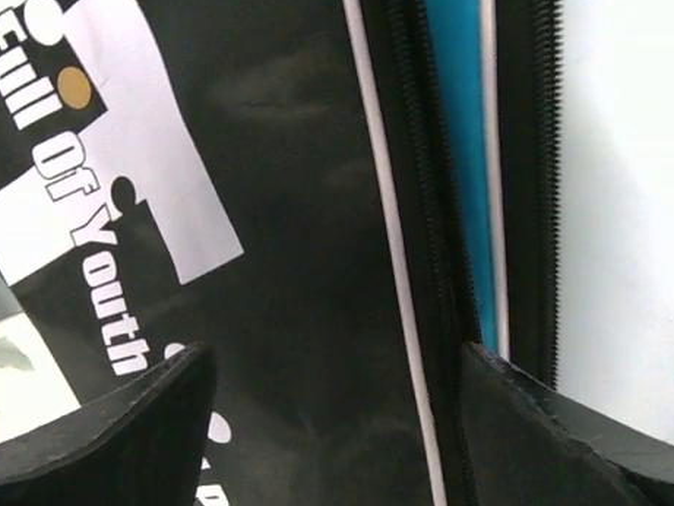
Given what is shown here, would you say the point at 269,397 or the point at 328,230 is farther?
the point at 269,397

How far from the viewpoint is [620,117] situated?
14.1 cm

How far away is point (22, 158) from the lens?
7.15 inches

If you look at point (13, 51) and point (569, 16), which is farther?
point (13, 51)

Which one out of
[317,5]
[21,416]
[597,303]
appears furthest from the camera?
[21,416]

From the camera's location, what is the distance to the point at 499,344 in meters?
0.16

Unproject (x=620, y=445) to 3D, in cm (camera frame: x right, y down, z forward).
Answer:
(4.1, 2.8, 8.0)

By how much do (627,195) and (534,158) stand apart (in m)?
0.03

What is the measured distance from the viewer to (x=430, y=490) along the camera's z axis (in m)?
0.15

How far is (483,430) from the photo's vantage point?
0.12 m

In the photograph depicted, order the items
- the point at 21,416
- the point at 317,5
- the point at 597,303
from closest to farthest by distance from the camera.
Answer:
the point at 317,5 → the point at 597,303 → the point at 21,416

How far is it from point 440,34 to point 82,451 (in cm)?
11.9

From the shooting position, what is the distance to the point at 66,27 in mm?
161

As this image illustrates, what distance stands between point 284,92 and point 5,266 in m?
0.13

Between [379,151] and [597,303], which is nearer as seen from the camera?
[379,151]

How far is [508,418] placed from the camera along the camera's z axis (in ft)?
0.34

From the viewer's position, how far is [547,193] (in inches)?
5.76

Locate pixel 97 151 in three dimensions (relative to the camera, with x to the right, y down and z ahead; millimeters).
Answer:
(-70, -30, 169)

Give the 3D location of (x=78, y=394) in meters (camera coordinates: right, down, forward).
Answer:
(-0.093, 0.051, 0.202)

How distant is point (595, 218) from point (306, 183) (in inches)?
3.00

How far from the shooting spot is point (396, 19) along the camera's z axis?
0.13 m

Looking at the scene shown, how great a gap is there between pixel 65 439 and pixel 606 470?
7.6 centimetres

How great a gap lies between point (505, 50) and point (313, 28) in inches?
1.81
